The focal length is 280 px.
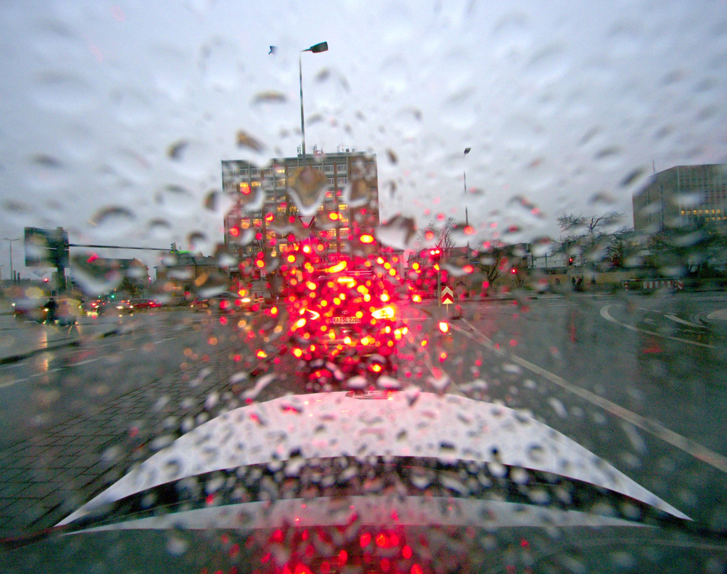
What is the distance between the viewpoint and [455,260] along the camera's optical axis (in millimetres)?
12334

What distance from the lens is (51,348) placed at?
342 inches

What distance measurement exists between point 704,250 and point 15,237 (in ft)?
419

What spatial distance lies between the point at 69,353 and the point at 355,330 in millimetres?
8757

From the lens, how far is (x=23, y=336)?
1322 cm

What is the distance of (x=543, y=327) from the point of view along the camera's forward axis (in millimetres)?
9070

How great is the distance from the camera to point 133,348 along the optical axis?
822 cm

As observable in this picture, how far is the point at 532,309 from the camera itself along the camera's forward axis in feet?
46.3

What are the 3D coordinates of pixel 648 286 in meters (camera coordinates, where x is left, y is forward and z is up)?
(-22.11, 22.03, 0.04)

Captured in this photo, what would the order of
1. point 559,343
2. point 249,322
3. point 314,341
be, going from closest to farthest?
point 314,341 → point 559,343 → point 249,322

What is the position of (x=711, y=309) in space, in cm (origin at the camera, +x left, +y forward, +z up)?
(-1338, 1091, -84)

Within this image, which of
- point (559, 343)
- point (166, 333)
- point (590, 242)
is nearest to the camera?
point (559, 343)

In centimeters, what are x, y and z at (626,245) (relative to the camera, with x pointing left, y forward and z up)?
(-3819, 4119, 595)

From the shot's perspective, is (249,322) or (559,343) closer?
(559,343)

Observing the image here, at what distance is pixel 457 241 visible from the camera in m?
15.2

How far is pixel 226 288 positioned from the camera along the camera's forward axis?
217 feet

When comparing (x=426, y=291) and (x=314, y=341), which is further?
(x=426, y=291)

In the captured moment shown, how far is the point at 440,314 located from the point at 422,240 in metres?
4.89

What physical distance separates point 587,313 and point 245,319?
2685cm

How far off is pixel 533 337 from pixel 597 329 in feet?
8.66

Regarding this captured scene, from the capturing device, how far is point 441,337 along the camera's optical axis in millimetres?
12303

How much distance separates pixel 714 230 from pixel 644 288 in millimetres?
40933

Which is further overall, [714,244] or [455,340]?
[714,244]
